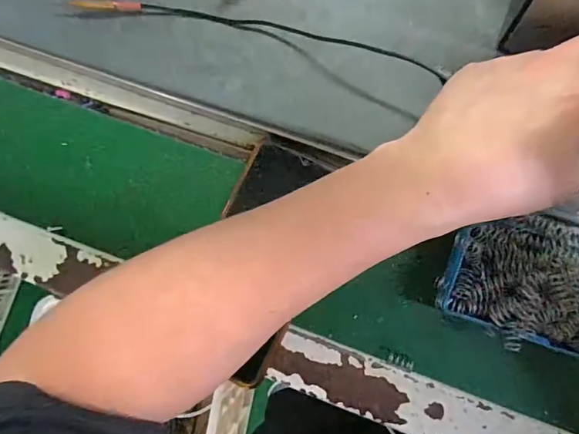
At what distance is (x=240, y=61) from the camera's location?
31.5cm

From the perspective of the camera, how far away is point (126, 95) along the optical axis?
360mm

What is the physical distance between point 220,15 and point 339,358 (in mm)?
259

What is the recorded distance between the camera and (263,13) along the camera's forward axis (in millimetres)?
313

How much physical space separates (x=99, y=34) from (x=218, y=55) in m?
0.094

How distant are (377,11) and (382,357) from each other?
0.244 m

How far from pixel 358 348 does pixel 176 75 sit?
23.7cm

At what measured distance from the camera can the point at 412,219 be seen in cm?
19.9

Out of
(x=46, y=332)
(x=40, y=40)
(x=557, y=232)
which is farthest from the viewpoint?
(x=40, y=40)

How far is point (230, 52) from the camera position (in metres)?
0.316

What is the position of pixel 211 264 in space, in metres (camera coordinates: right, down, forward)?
(-0.037, 0.023, 0.222)

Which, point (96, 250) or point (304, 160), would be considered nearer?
point (304, 160)

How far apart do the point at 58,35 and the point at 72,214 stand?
136 millimetres

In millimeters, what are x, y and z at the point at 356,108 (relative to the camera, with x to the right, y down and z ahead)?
(46, -75, 299)

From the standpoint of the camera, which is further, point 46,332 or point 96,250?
point 96,250

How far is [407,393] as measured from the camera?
31.1 cm

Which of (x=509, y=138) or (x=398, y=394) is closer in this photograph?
(x=509, y=138)

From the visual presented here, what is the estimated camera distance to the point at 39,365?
0.705 ft

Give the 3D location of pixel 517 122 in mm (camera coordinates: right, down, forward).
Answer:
(103, -42, 191)

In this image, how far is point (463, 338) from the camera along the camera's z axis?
0.305 metres

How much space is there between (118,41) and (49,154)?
0.108 meters

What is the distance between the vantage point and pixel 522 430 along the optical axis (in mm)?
298

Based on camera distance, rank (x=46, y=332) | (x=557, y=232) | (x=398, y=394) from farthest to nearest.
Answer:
(x=398, y=394), (x=557, y=232), (x=46, y=332)
